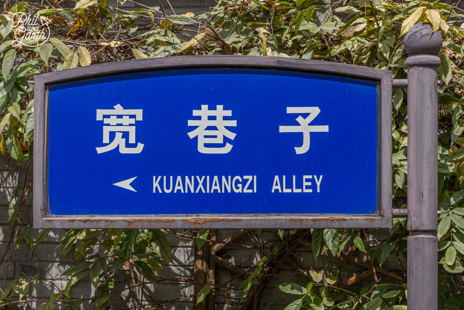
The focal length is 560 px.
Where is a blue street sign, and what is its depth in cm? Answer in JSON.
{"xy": [214, 144], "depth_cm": 142.5}
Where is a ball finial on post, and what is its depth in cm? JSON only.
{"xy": [422, 40], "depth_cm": 140.8}
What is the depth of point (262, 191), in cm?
140.9
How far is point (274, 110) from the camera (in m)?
1.429
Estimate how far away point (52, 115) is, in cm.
146.1
